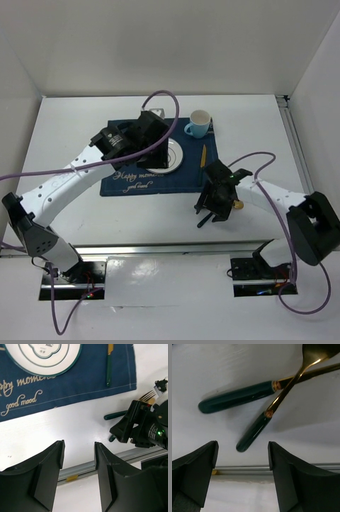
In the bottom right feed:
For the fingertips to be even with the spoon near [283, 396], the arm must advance 8 mm.
